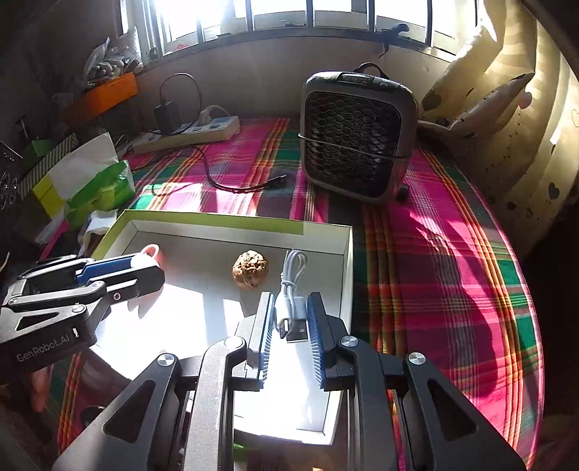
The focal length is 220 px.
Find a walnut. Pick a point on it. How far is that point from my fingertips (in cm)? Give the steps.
Where the fingertips would meet: pixel (289, 304), depth ≈ 12.9 cm
Walnut: pixel (250, 270), depth ≈ 15.9 cm
Forward = object depth - fingertip depth = 15.9 - 12.9 = 3.0 cm
Right of the fingertips ≈ -2.8 cm
Down from the fingertips ≈ -1.7 cm
Straight-line distance = sqrt(forward^2 + right^2 + down^2) = sqrt(3.0^2 + (-2.8)^2 + (-1.7)^2) = 4.4 cm
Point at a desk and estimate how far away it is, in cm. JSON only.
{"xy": [452, 254], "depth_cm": 18.2}
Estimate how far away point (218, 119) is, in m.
0.393
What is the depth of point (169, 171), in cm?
31.5
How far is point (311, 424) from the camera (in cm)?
10.6
